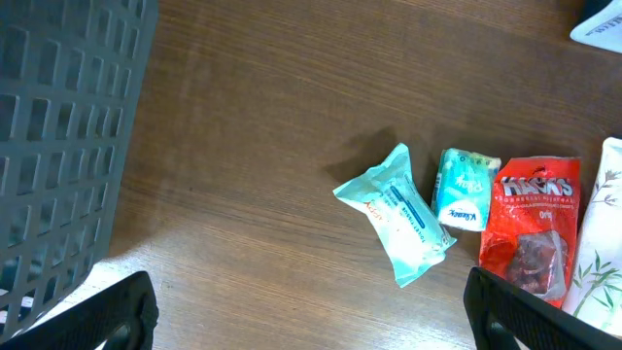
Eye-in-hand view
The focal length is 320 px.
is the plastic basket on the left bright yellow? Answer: no, it's grey
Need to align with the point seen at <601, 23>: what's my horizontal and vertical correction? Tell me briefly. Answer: Approximately 26.1 cm right and 7.1 cm up.
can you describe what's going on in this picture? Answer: a gripper's dark fingertips poke in at the bottom of the view, above a brown wooden surface. several small wrappers and packets lie on the right, including a crumpled teal and white one and a red one. a plastic basket with a grid of holes stands on the left.
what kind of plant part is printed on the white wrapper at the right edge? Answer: leaves
